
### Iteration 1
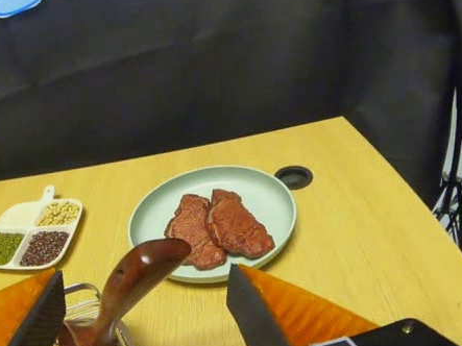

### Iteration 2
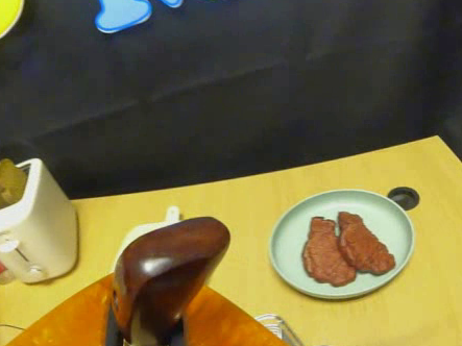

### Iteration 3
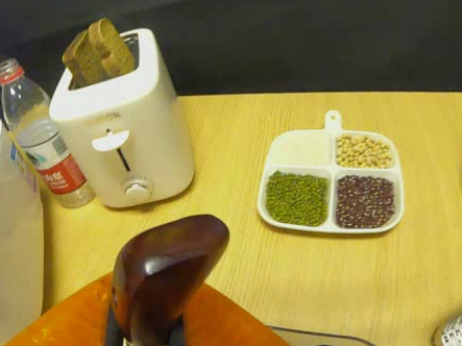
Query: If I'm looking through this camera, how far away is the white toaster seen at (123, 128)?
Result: around 0.308 m
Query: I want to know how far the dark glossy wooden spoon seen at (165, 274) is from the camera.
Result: around 0.083 m
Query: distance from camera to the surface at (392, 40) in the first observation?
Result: around 0.557 m
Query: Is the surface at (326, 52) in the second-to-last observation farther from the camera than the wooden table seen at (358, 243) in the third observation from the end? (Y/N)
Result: Y
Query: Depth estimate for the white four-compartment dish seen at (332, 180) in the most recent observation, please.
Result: around 0.369 m
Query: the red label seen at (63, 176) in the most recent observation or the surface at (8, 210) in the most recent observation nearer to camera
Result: the surface at (8, 210) in the most recent observation
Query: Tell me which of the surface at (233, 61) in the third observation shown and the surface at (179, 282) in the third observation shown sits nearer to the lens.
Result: the surface at (179, 282) in the third observation shown
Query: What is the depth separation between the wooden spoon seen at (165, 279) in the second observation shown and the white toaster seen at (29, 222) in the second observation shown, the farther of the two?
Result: around 0.355 m
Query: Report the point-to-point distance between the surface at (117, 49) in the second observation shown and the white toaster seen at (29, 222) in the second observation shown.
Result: around 0.395 m
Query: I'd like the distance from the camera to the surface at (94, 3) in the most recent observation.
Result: around 0.499 m
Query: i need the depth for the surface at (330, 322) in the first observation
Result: around 0.107 m
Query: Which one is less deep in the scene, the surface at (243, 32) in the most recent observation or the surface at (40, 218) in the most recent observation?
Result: the surface at (40, 218) in the most recent observation
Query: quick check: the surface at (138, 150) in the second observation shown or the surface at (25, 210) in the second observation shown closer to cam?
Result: the surface at (25, 210) in the second observation shown
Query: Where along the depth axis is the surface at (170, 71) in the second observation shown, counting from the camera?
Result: around 0.606 m
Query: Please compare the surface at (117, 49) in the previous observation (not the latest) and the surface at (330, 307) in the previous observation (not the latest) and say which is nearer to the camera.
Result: the surface at (330, 307) in the previous observation (not the latest)
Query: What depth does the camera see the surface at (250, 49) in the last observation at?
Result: around 0.547 m
